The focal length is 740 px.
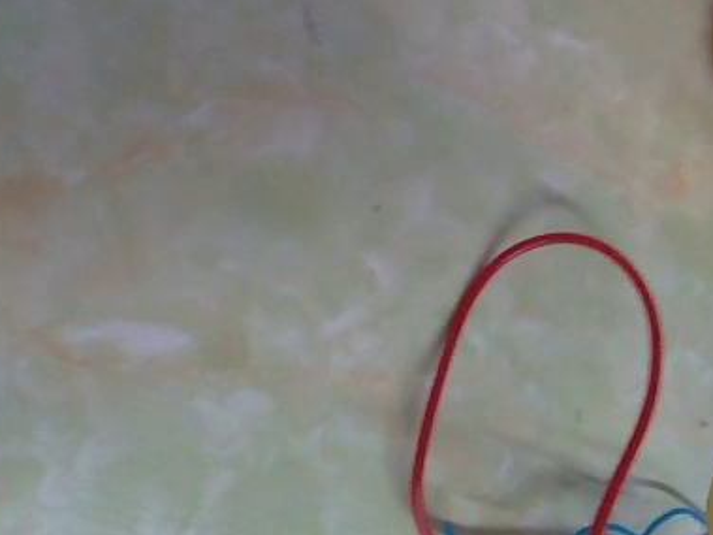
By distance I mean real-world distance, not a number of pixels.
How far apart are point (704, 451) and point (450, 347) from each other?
107 mm

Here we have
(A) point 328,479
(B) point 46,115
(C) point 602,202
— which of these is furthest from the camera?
(C) point 602,202

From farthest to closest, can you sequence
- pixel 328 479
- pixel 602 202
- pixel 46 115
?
1. pixel 602 202
2. pixel 328 479
3. pixel 46 115

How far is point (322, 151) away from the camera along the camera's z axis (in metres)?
0.19

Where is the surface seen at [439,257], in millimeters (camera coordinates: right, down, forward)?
(22, -3, 203)

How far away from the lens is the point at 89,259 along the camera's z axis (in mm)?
163

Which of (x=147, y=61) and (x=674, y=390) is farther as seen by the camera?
(x=674, y=390)

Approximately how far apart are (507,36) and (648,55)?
5.5cm

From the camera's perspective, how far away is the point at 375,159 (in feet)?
0.64

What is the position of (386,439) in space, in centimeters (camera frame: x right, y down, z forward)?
(0.8, 4.5, 19.8)

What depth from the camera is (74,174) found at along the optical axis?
0.16 metres

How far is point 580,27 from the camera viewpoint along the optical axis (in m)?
0.22

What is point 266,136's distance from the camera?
18.0cm

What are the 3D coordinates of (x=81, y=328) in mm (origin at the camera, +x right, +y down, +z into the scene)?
(-61, 13, 163)

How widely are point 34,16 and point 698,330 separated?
8.57 inches

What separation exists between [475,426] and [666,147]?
110mm

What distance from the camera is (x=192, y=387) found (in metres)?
0.17

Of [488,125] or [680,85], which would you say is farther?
[680,85]

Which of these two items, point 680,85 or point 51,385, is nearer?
point 51,385

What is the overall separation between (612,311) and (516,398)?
0.04 metres

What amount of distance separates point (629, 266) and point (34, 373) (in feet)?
0.56

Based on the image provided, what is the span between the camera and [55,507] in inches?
6.41

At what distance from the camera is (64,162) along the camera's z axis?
16.0 centimetres
